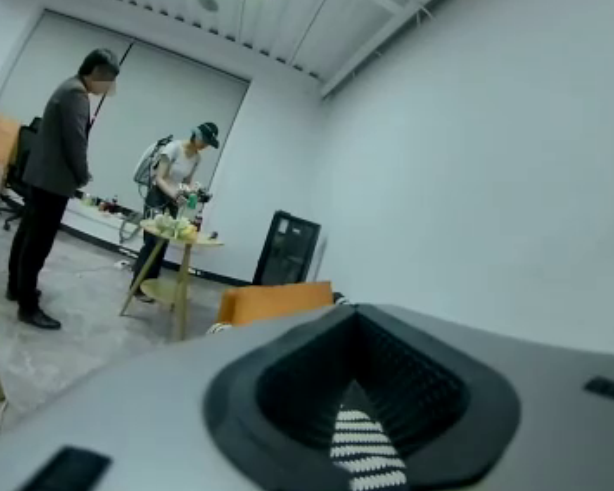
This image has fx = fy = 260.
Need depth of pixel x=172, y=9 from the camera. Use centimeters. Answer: 186.8 cm
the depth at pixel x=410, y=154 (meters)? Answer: 1.149 m
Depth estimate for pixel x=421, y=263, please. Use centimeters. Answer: 97.1 cm
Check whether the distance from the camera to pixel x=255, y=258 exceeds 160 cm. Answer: yes
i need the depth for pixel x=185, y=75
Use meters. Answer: 2.377 m
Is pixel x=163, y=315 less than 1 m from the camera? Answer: no
